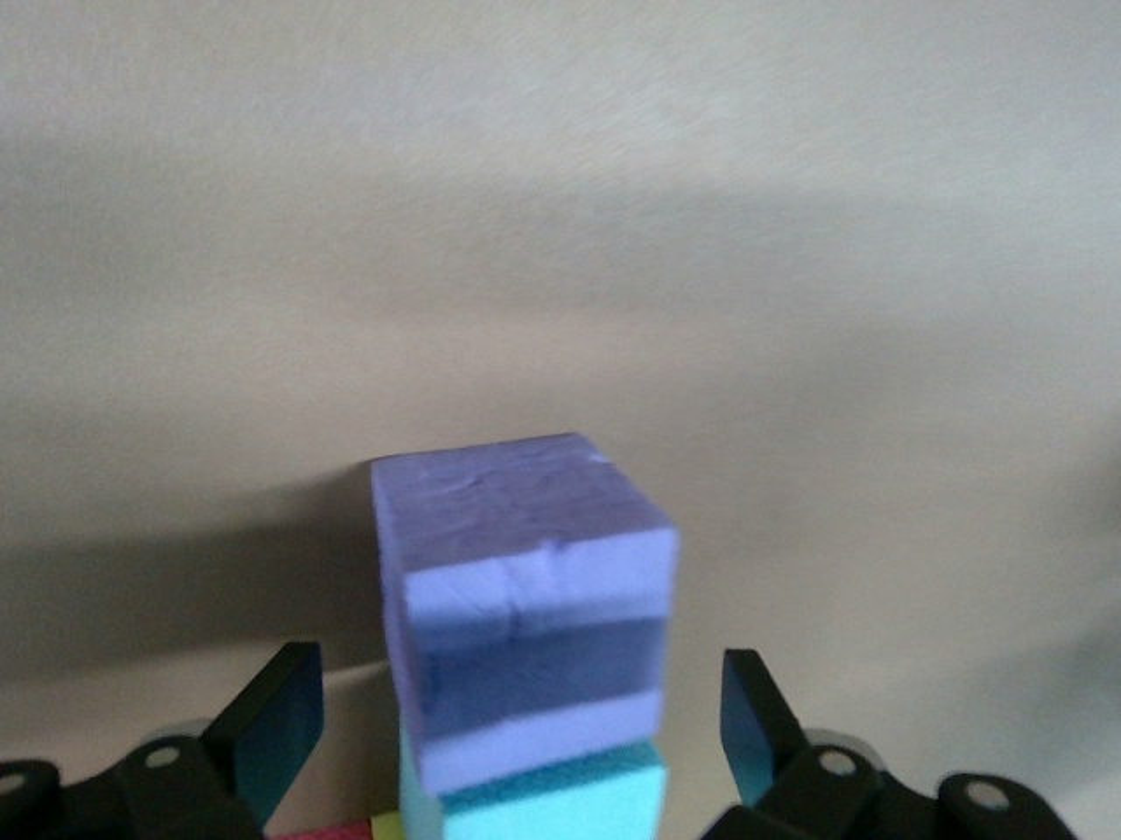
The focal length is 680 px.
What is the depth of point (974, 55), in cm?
20.3
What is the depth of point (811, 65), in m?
0.185
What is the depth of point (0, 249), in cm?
13.6
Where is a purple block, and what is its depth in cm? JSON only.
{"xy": [528, 559], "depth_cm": 13.5}
